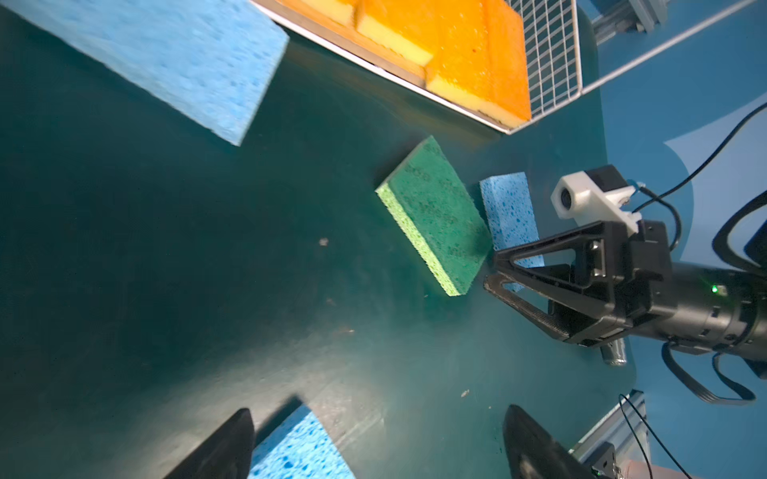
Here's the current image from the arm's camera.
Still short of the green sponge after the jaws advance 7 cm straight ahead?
Yep.
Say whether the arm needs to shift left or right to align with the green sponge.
right
